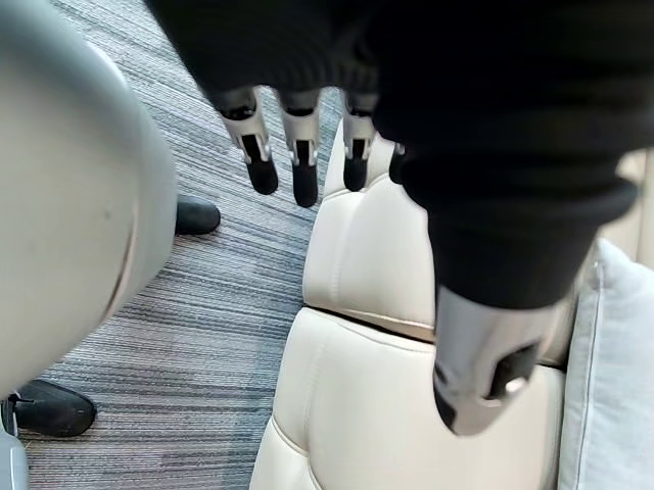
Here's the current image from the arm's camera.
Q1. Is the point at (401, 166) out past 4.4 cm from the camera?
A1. yes

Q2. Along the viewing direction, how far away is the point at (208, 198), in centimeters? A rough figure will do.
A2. 59 cm

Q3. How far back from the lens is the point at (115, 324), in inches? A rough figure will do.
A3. 20 in

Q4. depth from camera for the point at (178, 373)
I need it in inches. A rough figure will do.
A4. 22 in

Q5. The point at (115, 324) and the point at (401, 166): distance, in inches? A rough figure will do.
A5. 23 in

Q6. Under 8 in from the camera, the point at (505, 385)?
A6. yes

